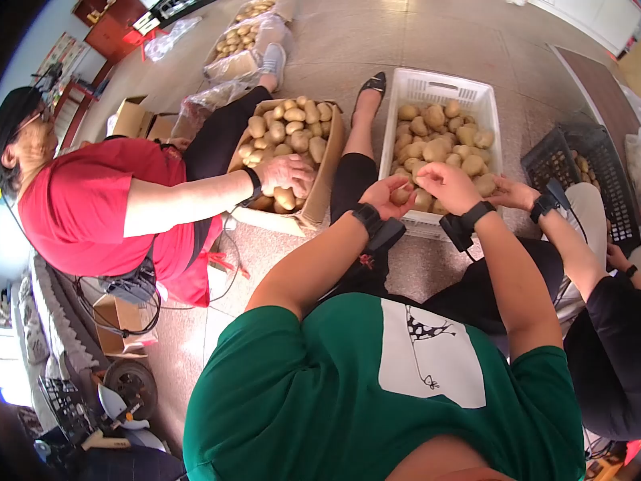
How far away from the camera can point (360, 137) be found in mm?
728

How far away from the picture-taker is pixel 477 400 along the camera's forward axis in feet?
0.545

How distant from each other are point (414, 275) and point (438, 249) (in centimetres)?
12.1

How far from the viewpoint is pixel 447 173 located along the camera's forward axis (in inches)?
14.34

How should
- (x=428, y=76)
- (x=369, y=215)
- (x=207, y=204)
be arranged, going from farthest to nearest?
(x=428, y=76), (x=207, y=204), (x=369, y=215)

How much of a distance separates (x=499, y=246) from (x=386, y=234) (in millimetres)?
185

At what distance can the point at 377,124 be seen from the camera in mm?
847

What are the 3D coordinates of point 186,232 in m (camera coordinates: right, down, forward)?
(-0.359, -0.020, 0.587)

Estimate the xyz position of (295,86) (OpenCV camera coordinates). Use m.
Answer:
(-0.142, -0.752, 1.042)

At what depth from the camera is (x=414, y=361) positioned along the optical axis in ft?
0.746

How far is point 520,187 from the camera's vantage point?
0.361 meters

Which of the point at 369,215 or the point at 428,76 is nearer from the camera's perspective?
the point at 369,215

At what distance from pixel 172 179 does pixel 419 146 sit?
665mm

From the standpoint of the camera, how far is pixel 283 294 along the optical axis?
12.88 inches

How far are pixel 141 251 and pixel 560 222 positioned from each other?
89.9 cm

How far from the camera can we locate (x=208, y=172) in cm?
66.5

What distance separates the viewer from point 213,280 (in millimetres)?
955

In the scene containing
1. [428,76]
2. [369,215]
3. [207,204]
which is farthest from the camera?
[428,76]

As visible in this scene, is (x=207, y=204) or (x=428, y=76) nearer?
(x=207, y=204)

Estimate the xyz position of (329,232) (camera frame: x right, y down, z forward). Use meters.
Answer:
(0.015, -0.012, 0.387)

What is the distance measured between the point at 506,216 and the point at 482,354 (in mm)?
712

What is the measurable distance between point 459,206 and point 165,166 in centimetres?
69.5
